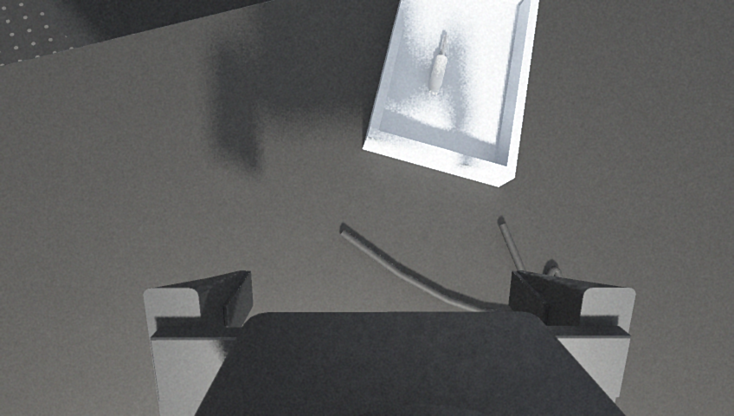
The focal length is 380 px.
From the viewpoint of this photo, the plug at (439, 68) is 0.24 m away.
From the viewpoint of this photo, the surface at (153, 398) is 0.19 m away.
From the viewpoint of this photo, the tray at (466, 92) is 0.25 m away.
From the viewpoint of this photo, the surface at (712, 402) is 0.23 m away.
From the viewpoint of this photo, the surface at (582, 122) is 0.27 m away.
